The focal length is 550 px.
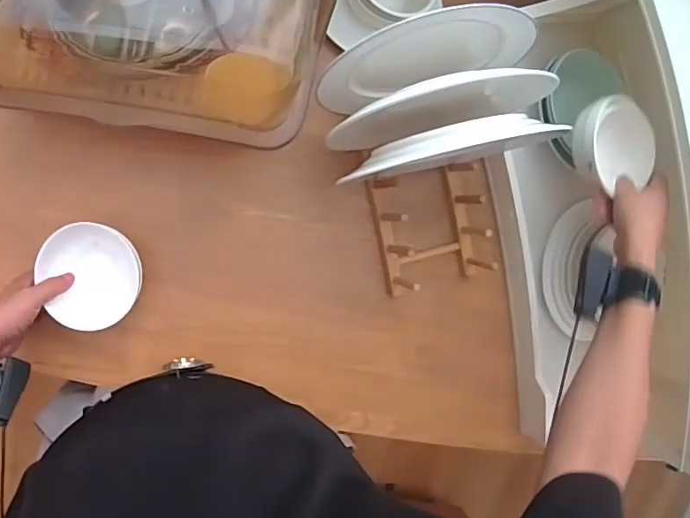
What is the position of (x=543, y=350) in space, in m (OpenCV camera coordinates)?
(0.281, 0.119, 0.712)

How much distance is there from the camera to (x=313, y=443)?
42.6 cm

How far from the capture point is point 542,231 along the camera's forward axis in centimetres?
72.0

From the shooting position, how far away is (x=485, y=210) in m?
0.707

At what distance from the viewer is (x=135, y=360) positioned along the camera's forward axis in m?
0.617

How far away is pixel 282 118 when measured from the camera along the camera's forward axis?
0.505 meters

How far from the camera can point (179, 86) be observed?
1.828 ft

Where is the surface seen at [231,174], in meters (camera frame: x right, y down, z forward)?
(-0.131, -0.100, 0.624)

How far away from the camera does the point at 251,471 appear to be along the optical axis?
35.2 centimetres

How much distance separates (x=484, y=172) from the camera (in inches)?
28.34

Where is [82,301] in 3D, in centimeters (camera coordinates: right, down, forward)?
(-27.1, 4.4, 51.8)

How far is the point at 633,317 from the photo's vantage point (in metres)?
0.477
